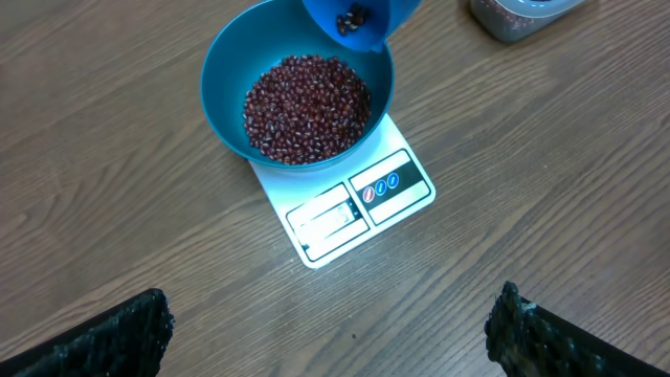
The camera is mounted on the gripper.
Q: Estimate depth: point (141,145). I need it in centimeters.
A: 39.3 centimeters
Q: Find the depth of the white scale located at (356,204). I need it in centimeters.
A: 34.2 centimeters
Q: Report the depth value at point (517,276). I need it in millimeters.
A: 333 millimeters
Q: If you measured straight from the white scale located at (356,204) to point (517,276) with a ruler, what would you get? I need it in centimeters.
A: 17.4 centimeters
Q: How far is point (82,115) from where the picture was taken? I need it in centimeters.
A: 40.7 centimeters
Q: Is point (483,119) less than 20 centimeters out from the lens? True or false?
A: False
